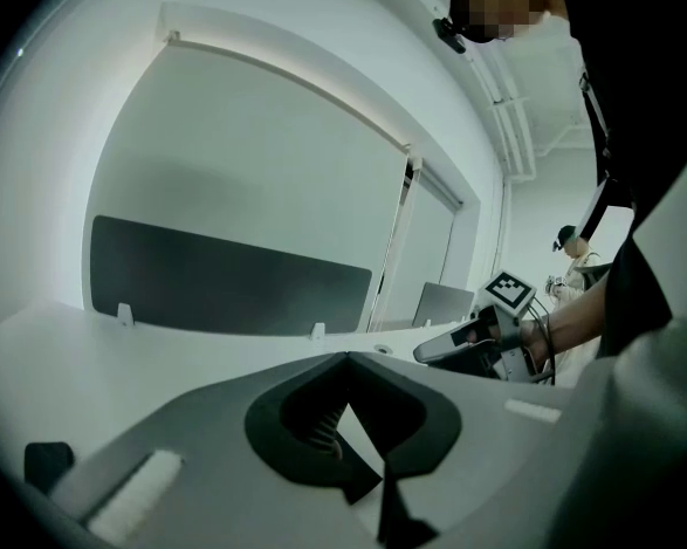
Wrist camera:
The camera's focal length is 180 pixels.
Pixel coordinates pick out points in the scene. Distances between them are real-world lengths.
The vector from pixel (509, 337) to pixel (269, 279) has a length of 473 mm.
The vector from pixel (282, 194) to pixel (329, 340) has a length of 515 mm.
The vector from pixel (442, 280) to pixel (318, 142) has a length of 1349 mm.
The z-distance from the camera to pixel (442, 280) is 1371 mm.
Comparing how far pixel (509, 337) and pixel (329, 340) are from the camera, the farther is pixel (329, 340).
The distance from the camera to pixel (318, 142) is 584 mm.
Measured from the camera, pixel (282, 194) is 565 mm away.
